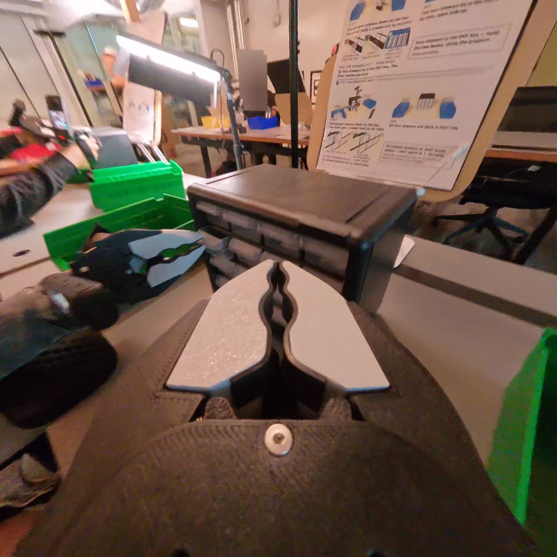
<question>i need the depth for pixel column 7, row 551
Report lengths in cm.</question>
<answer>21.1 centimeters</answer>
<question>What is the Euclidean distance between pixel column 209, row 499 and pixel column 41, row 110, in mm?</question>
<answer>7808 millimeters</answer>
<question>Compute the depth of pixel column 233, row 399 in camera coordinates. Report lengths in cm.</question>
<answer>6.8 centimeters</answer>
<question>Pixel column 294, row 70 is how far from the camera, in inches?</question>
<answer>53.3 inches</answer>
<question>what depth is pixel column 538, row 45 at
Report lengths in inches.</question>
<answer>12.3 inches</answer>
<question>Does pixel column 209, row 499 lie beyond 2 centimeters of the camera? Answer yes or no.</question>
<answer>yes</answer>
